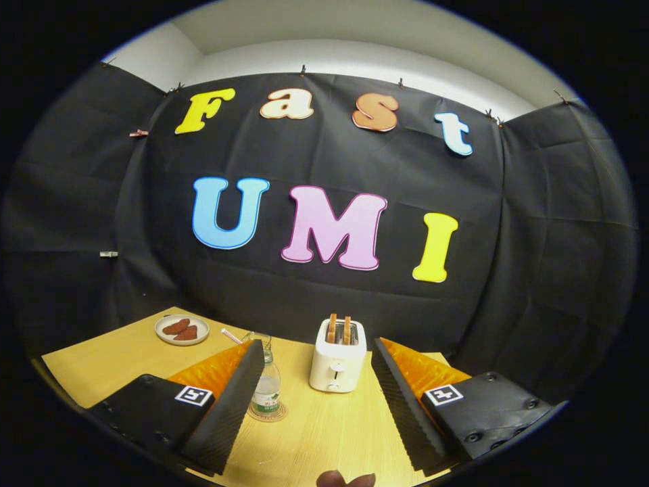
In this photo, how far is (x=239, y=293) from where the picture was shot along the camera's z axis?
78.8 cm

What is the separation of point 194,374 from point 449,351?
3.477 feet

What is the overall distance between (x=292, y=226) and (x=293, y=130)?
1.468 ft

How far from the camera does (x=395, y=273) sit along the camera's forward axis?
762 mm

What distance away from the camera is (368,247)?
75.5 cm

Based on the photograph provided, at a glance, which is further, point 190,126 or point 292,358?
point 190,126

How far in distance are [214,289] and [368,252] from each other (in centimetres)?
62.3

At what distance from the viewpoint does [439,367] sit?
0.291 feet

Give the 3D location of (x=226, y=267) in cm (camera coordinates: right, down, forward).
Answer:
(-37.8, 10.3, 78.9)

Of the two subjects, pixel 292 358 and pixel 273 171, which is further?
pixel 273 171

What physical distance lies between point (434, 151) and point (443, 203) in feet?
0.84

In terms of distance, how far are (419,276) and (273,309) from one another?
22.18 inches

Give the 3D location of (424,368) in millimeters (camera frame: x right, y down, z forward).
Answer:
(53, 75, 90)

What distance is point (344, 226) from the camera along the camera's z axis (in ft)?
2.48

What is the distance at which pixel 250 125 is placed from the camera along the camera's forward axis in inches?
30.51

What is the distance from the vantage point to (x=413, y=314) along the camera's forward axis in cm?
76.5

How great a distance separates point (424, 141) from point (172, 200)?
111.3 centimetres

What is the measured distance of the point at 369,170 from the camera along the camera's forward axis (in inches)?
29.88

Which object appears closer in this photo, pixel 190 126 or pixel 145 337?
pixel 145 337

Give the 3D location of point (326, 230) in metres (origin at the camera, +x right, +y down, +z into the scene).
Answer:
(0.008, -0.052, 0.758)

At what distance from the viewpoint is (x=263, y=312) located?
785 mm
